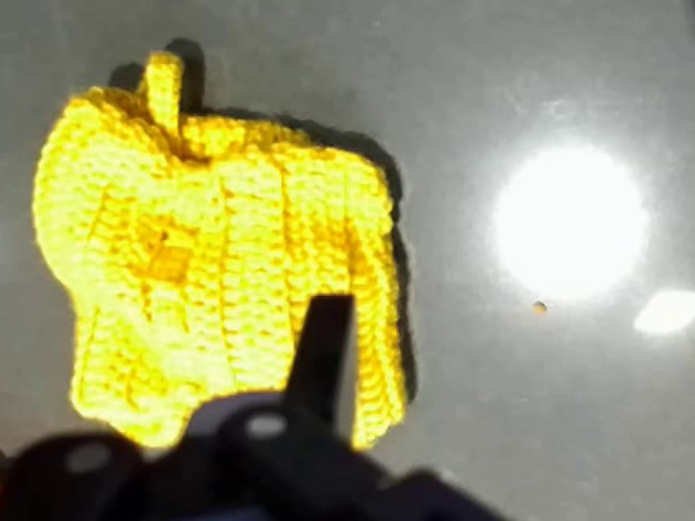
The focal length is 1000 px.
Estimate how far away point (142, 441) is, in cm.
46.4
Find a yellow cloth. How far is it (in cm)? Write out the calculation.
Position in the image: (210, 220)
Edge pixels: (49, 264), (391, 240)
Size in the image = √((391 − 49)² + (264 − 240)²) = 343 px
Actual size ≈ 15.4 cm
Depth = focal length × actual size ÷ size in the image = 1000 × 15.4 ÷ 343 = 44.9 cm
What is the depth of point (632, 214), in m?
0.425
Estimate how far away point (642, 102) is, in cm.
41.4
